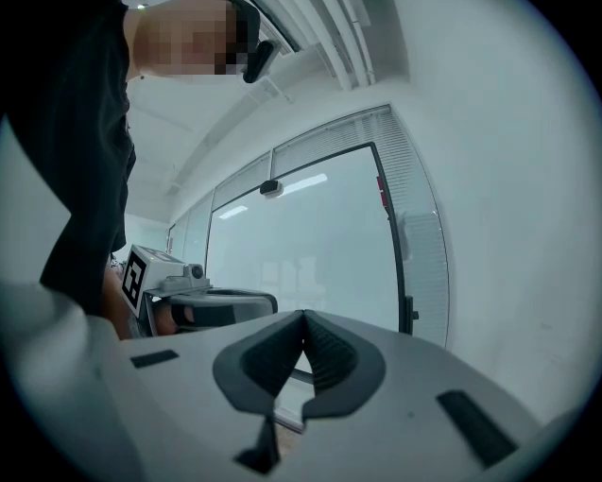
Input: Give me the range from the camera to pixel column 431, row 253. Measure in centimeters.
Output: That's 55.2 centimeters.
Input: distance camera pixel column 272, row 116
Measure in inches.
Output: Around 55.5 inches.
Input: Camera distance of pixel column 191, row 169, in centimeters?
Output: Approximately 264.9 centimeters.
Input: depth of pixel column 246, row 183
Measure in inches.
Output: Around 56.7 inches.
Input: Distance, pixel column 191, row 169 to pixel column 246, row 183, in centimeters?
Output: Somewhere around 252.5 centimeters.
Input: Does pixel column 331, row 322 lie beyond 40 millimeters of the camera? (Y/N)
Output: Y
